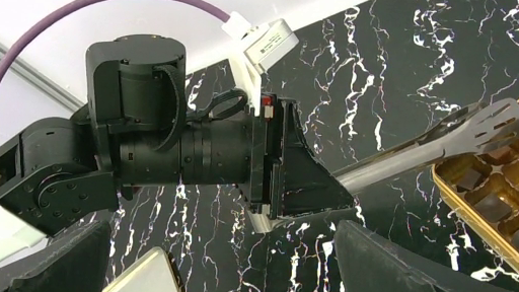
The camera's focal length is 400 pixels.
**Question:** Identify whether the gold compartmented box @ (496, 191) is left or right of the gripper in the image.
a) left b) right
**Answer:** b)

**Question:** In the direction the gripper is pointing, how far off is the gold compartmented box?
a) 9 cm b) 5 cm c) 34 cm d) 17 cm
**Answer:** d)

